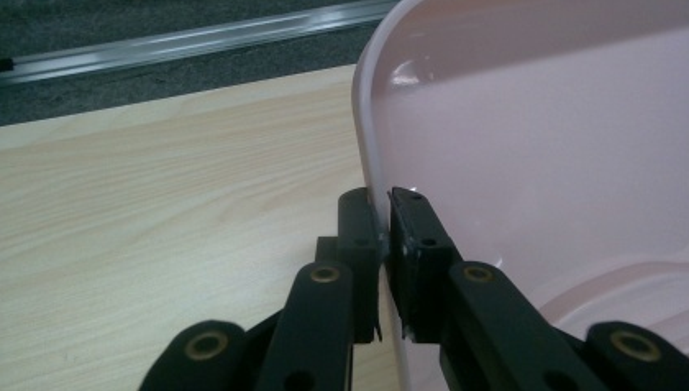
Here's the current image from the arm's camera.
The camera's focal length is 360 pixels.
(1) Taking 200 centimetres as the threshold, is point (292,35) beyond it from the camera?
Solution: No
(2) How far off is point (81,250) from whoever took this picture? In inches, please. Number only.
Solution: 9.9
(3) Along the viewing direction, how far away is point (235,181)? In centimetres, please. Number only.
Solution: 28.1
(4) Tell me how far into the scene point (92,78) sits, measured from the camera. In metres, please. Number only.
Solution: 1.008
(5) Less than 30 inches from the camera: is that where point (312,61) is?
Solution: No
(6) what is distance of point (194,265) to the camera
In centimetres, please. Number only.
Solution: 25.9
